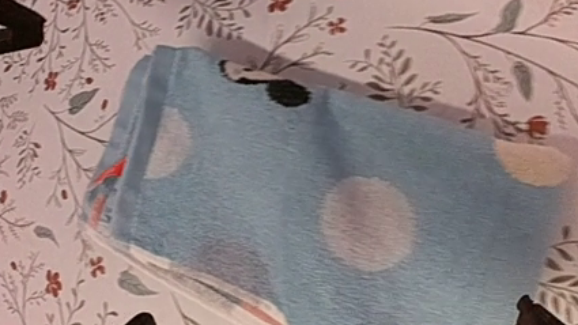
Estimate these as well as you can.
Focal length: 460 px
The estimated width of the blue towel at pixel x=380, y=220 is 11.3 centimeters.
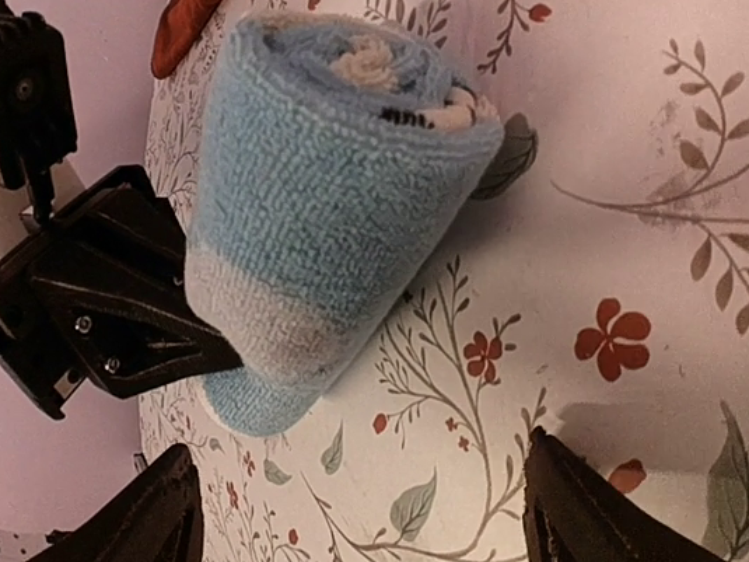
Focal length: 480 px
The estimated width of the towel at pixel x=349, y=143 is 5.4 centimeters.
